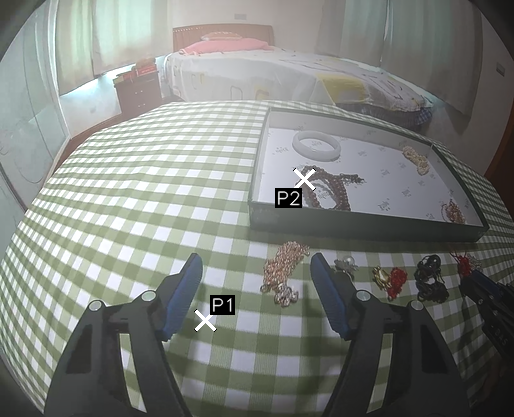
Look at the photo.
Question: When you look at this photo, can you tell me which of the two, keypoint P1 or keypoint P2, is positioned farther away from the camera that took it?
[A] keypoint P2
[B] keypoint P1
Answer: A

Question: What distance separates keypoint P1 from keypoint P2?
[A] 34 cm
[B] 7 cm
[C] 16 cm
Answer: C

